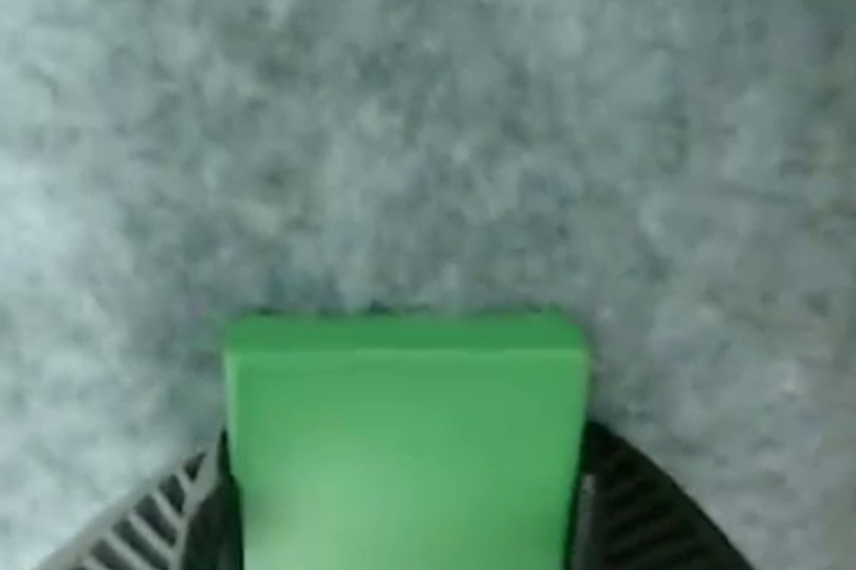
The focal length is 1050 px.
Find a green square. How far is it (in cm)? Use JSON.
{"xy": [398, 510], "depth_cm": 11.2}
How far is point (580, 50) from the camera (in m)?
0.094
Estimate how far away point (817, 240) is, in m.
0.106
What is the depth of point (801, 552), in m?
0.130
